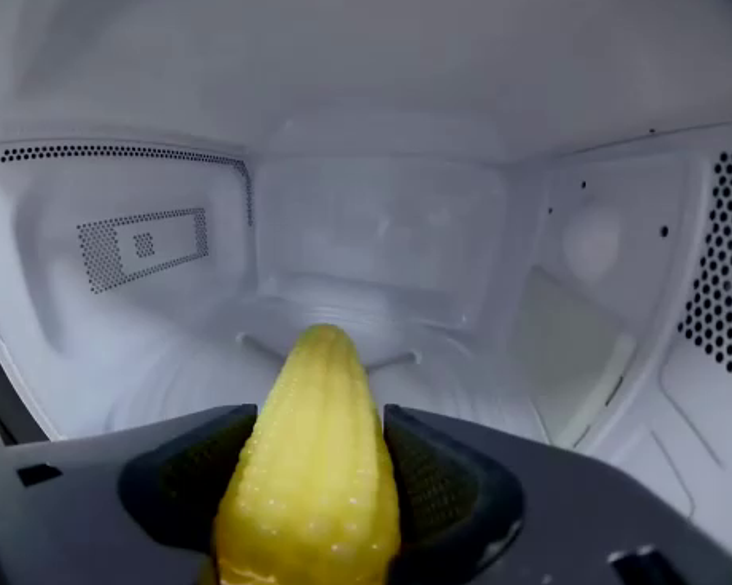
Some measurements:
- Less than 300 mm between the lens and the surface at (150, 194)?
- yes
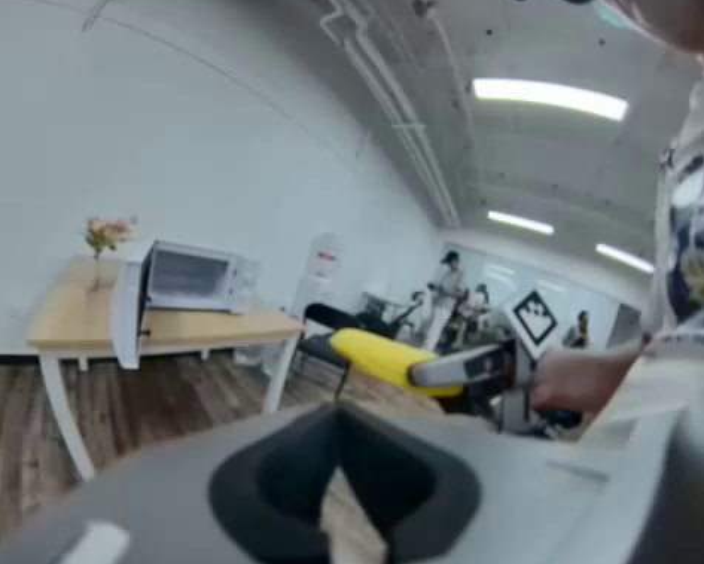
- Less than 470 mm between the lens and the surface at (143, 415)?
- no
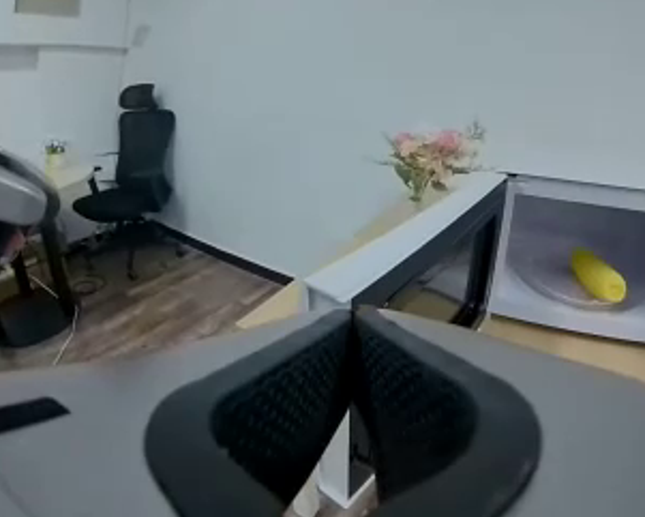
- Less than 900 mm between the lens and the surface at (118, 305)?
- no
